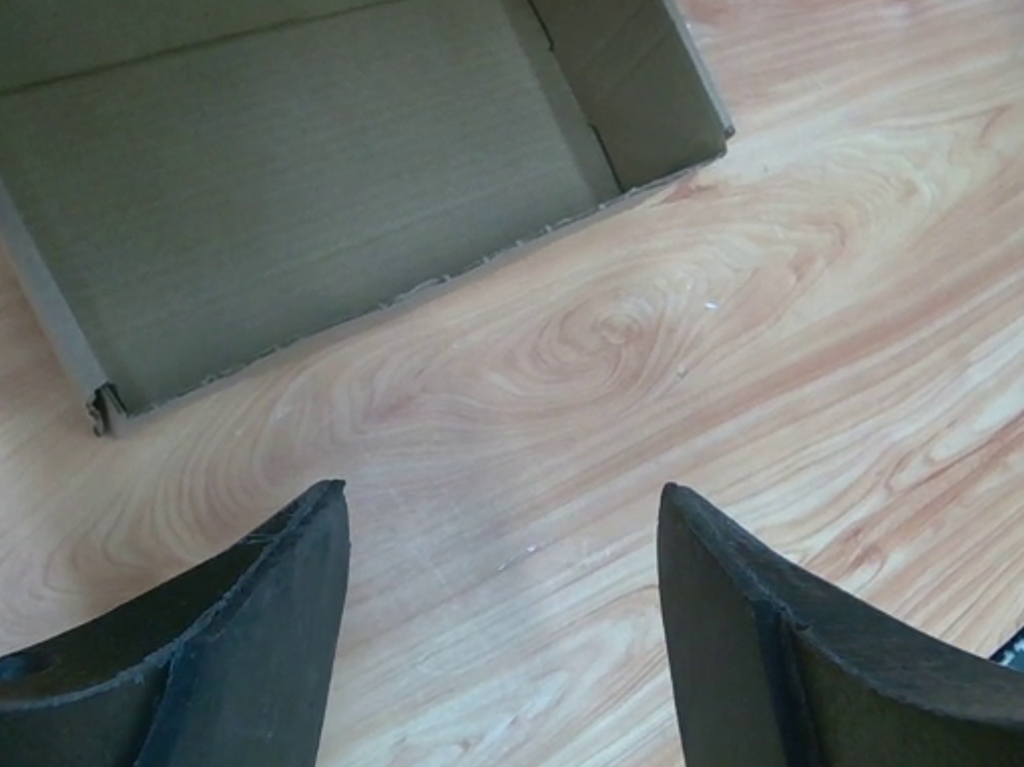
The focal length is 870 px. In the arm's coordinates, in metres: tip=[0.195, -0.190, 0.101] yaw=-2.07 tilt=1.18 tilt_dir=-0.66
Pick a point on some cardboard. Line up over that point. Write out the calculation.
Cardboard: at (284, 105)
Where the gripper would land: (370, 546)
Error right in the picture ≈ -0.033 m
Error up in the picture ≈ 0.122 m
Picture right, in the arm's axes = (cos(yaw), sin(yaw)) = (cos(-2.07), sin(-2.07)) = (-0.479, -0.878)
Picture up, in the arm's axes = (-sin(yaw), cos(yaw)) = (0.878, -0.479)
Move = error right · picture right + error up · picture up = -0.033 · (-0.479, -0.878) + 0.122 · (0.878, -0.479) = (0.123, -0.029) m
Goal = tip + move = (0.195, -0.190) + (0.123, -0.029) = (0.318, -0.219) m
Distance to move = √(0.123² + (-0.029)²) = 0.126 m
Already lined up (within 0.02 m)? 0.126 ≥ 0.02, so no
